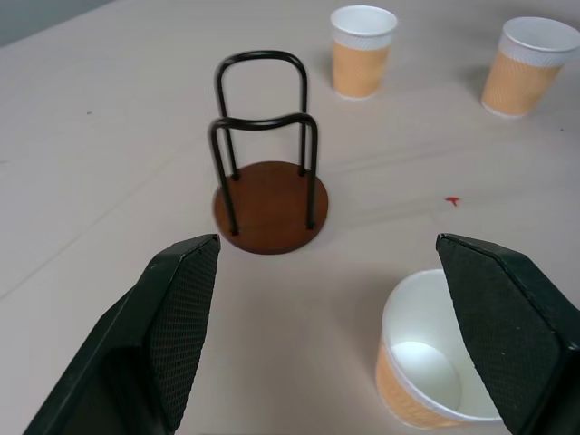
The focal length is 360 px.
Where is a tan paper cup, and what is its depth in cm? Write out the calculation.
Pixel: (363, 29)
Endpoints: (333, 52), (388, 52)
Size in pixels = 388 - 333 = 55 px
True size ≈ 6.1 cm
Depth = focal length · true size / size in pixels = 360 · 6.1 / 55 = 39.9 cm
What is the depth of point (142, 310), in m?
0.063
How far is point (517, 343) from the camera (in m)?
0.068
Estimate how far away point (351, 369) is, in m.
0.238
